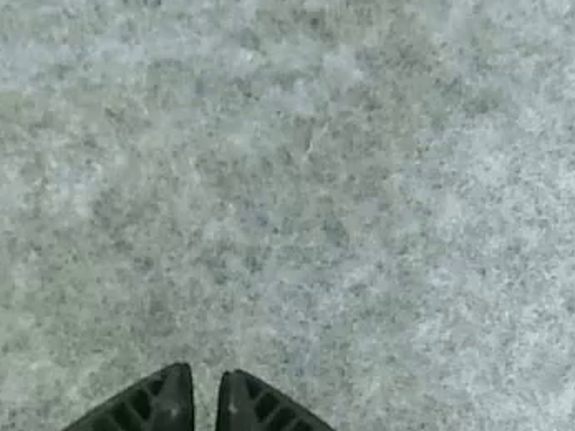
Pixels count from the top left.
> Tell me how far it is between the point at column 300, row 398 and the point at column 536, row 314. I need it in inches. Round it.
2 in
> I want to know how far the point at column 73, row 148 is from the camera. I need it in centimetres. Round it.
13 cm
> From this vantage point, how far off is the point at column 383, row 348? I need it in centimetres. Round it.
14 cm
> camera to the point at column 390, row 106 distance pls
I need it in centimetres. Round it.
15 cm
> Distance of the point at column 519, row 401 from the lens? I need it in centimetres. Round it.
15 cm
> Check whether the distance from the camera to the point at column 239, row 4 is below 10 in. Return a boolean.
true
